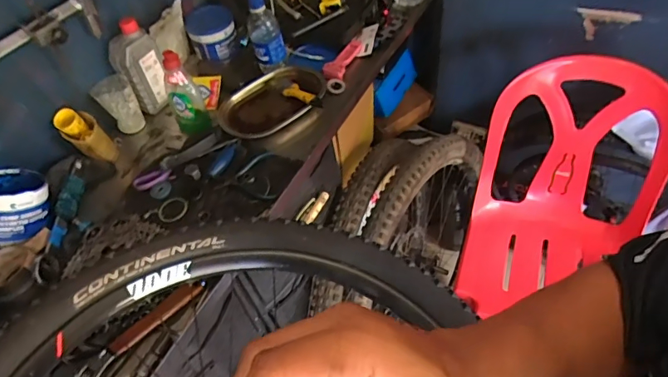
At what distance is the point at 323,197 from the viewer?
0.905m

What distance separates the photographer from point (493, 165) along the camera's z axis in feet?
3.880

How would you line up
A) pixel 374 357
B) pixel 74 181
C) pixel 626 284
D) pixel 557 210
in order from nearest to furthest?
pixel 374 357
pixel 626 284
pixel 74 181
pixel 557 210

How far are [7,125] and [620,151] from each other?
1.278 m

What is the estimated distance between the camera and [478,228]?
1.175 m

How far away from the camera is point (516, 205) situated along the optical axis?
1.196m

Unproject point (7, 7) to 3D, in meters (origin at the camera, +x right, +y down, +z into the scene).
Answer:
(-0.503, -0.277, 0.717)

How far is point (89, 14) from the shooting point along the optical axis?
0.808 meters

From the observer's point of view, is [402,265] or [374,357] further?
[402,265]

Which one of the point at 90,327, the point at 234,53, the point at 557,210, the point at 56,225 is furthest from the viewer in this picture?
the point at 557,210

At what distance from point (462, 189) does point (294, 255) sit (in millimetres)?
885

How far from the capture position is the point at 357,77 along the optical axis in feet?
3.381

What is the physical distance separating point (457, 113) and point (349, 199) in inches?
26.72

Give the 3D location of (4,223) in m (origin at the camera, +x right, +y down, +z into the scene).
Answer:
(-0.503, 0.053, 0.709)

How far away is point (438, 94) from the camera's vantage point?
1408mm

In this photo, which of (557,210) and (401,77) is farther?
(401,77)

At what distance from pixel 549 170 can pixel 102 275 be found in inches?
39.22

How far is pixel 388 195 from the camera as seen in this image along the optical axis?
960 mm

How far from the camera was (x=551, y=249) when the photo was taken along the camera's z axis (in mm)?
1146

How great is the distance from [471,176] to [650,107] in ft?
1.443

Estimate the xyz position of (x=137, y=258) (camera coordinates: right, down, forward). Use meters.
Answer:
(-0.259, 0.092, 0.611)

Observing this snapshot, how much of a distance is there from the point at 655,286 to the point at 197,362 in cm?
61.7

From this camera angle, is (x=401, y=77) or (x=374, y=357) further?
(x=401, y=77)
